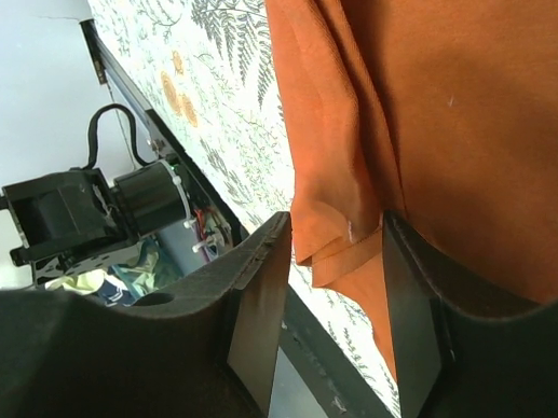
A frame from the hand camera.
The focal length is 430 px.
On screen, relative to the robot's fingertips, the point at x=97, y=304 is lower.
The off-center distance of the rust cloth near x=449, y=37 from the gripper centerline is 3.0 centimeters right.
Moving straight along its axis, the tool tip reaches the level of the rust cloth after 1.7 centimeters.
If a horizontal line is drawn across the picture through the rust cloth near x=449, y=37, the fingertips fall below it.
